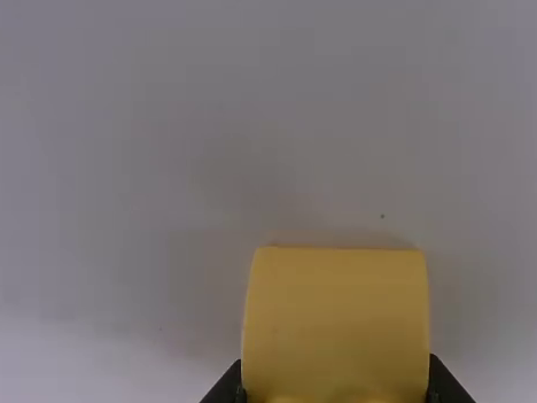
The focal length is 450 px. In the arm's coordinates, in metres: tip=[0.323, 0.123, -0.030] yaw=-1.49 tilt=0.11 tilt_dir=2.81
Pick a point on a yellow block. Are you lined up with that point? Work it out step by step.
Yellow block: pixel (337, 315)
Where the gripper would land: (337, 381)
Offset right in the picture ≈ 0.000 m
Offset up in the picture ≈ 0.024 m
Picture right, in the arm's axes = (cos(yaw), sin(yaw)) = (cos(-1.49), sin(-1.49)) = (0.081, -0.997)
Picture up, in the arm's axes = (-sin(yaw), cos(yaw)) = (0.997, 0.081)
Move = offset right · picture right + offset up · picture up = 0.000 · (0.081, -0.997) + 0.024 · (0.997, 0.081) = (0.024, 0.002) m
Goal = tip + move = (0.323, 0.123) + (0.024, 0.002) = (0.347, 0.125) m
Length of the move = √(0.024² + 0.002²) = 0.024 m
Lined up (within 0.02 m)? 0.024 ≥ 0.02, so no
